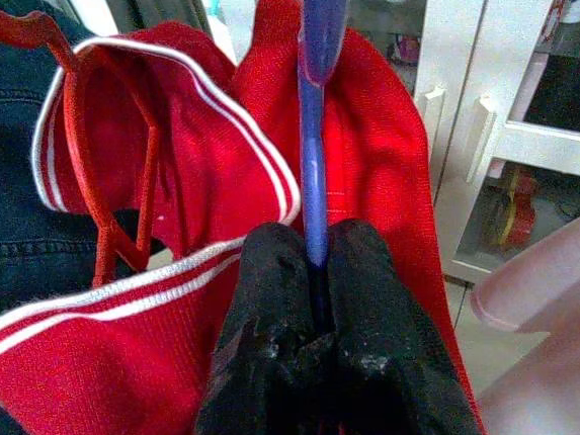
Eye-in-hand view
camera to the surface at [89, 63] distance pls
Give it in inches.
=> Approximately 5.6 in
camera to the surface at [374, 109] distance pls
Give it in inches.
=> Approximately 4.8 in
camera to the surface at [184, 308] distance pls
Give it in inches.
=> Approximately 3.7 in
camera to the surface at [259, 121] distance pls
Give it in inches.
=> Approximately 5.1 in
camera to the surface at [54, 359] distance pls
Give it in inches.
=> Approximately 3.3 in
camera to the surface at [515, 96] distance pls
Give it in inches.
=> Approximately 20.0 in
